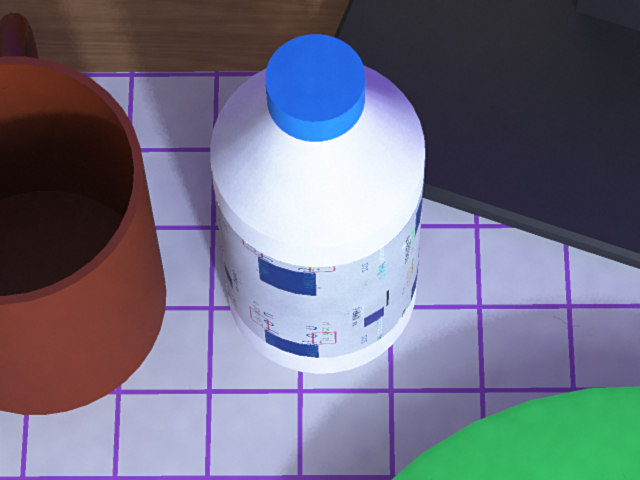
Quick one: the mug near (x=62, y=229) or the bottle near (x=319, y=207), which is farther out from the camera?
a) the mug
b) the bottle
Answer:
a)
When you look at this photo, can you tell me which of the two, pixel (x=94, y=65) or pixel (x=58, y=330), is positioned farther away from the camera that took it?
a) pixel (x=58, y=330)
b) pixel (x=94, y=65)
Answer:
b)
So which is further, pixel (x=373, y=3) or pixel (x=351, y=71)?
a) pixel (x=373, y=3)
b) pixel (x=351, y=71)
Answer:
a)
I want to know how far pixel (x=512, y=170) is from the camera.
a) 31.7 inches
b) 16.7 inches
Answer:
a)
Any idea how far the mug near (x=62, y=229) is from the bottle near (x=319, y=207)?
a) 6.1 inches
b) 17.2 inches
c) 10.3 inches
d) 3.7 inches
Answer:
a)
